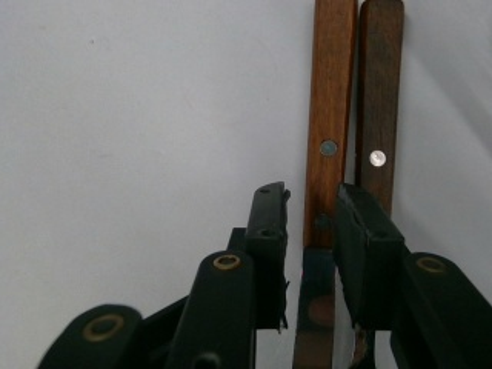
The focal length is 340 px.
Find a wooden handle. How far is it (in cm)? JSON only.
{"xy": [328, 79], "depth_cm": 9.0}
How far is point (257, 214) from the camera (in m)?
0.082
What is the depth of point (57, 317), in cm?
13.3
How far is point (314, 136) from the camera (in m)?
0.093
